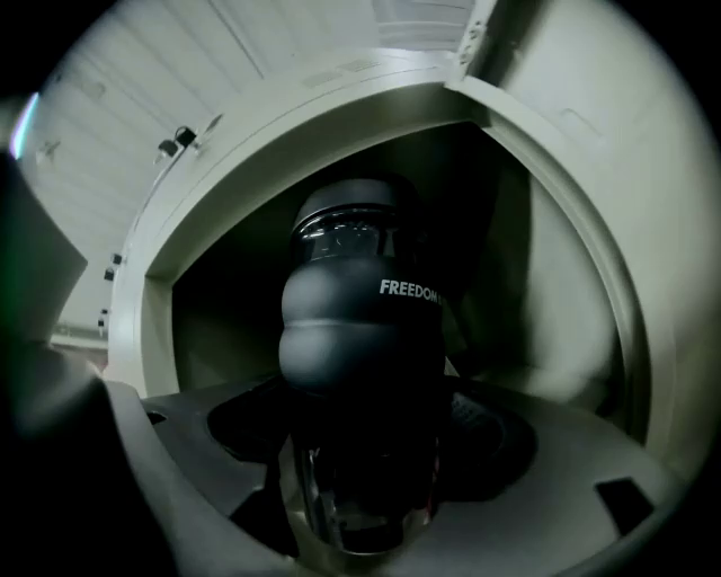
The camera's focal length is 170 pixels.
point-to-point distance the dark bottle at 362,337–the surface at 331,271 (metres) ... 0.034
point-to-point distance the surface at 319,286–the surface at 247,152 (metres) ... 0.083
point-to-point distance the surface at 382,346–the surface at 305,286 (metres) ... 0.047
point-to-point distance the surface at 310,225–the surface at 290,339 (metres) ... 0.065
